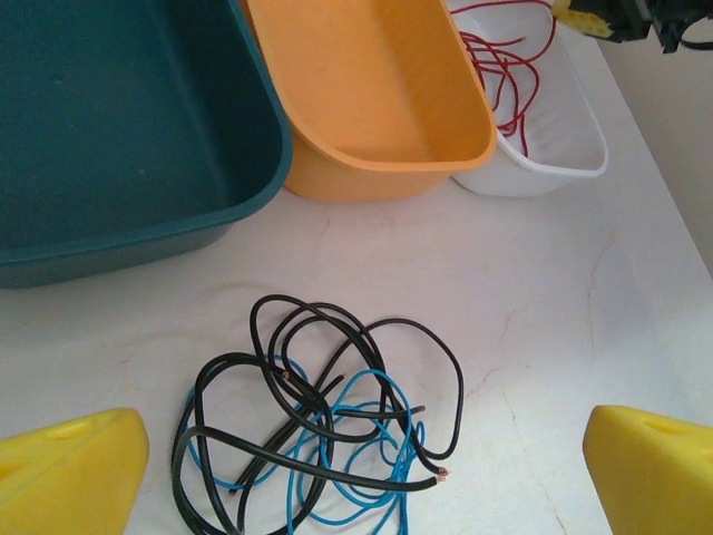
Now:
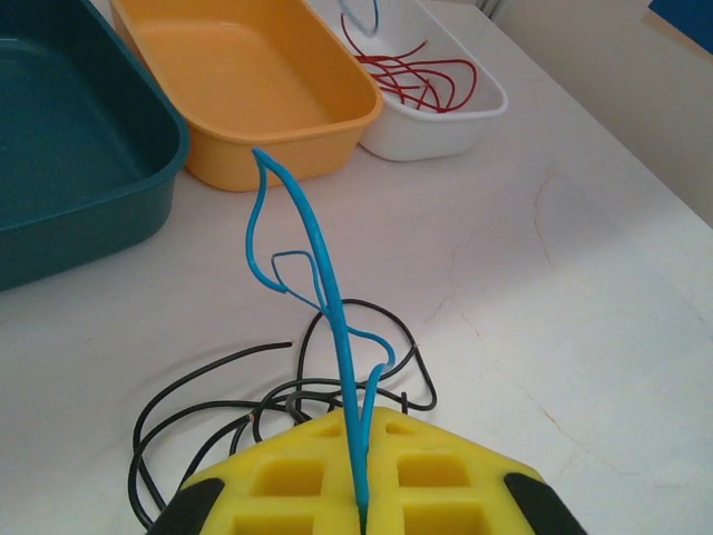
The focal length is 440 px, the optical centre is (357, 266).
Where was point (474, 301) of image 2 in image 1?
[516, 378]
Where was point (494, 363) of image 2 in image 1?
[521, 453]
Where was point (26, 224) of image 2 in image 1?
[98, 246]
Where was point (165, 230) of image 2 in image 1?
[228, 231]
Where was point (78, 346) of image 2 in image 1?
[115, 365]
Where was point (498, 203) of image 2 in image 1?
[560, 266]
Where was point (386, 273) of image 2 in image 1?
[442, 330]
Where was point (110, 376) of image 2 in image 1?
[145, 409]
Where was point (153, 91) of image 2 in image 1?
[262, 75]
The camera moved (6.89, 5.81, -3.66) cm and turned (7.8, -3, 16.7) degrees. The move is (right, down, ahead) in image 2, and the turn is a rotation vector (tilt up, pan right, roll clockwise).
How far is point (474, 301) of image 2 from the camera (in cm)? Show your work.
In image 1: (516, 378)
Lens distortion: small
With the camera's turn undone = (516, 378) rotated by (-7.8, 3, -16.7) degrees = (585, 389)
Shift in x = 585 − 474 = 111 px
Pixels from centre = 585 − 357 = 228 px
Depth = (focal length × move right − pixels from centre × move ahead) ÷ shift = (440 × 6.89 − 228 × (-3.66)) ÷ 111 = (3031.6 − (-834.48)) ÷ 111 = 3866.08 ÷ 111 = 34.8 cm
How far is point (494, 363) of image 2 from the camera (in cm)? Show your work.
In image 1: (521, 453)
Lens distortion: small
With the camera's turn undone = (521, 453) rotated by (-7.8, 3, -16.7) degrees = (620, 468)
Shift in x = 620 − 494 = 126 px
Pixels from centre = 620 − 357 = 263 px
Depth = (focal length × move right − pixels from centre × move ahead) ÷ shift = (440 × 6.89 − 263 × (-3.66)) ÷ 126 = (3031.6 − (-962.58)) ÷ 126 = 3994.18 ÷ 126 = 31.7 cm
